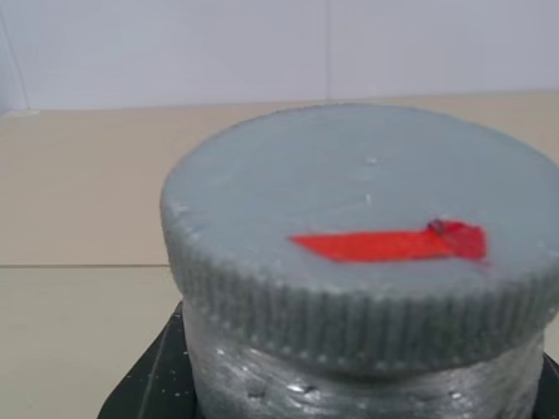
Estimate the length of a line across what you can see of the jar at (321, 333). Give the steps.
Physical span ≈ 4.1 cm
Opposite edges: (187, 340), (545, 324)
Span in pixels = √((545 - 187)² + (340 - 324)²) = 358 px
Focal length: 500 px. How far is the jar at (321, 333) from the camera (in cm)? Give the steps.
Depth = focal length · physical span / span in pixels = 500 · 4.1 / 358 = 5.7 cm
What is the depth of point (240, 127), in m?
0.069
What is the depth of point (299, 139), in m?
0.066
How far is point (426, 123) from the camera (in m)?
0.070
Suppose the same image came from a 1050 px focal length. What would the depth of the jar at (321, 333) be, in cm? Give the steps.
Depth = focal length · physical span / span in pixels = 1050 · 4.1 / 358 = 12.0 cm
